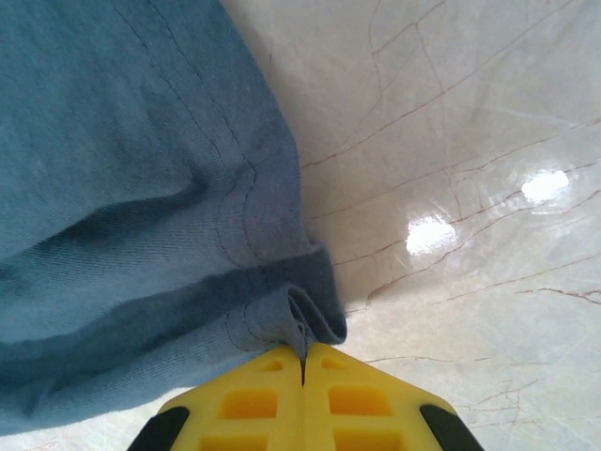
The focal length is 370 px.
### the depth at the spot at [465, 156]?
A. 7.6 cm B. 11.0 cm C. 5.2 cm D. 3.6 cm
A

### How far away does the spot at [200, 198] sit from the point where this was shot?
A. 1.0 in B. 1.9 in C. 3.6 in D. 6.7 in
C

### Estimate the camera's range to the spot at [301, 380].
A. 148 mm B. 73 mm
B

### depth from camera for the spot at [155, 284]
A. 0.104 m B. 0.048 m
A

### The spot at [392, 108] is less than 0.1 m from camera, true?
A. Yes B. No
A

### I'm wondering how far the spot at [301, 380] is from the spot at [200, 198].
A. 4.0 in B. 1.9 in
B

